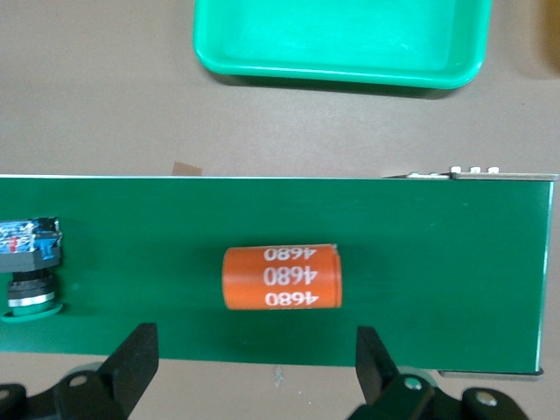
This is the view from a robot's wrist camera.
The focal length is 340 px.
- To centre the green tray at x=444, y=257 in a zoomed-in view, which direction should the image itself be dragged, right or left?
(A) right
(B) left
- B
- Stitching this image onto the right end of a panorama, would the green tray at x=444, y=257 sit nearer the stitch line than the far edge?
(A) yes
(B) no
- B
